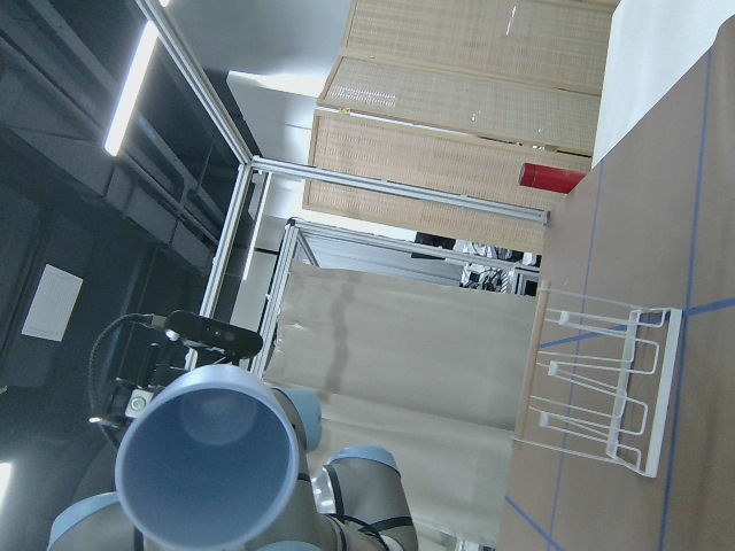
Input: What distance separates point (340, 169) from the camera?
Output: 6.8 feet
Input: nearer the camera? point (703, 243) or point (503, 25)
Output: point (703, 243)
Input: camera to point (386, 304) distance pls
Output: 6.9 feet
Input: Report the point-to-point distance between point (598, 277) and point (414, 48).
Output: 5.0 feet
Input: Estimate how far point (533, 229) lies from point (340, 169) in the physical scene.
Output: 2.5 feet
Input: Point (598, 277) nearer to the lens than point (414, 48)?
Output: yes
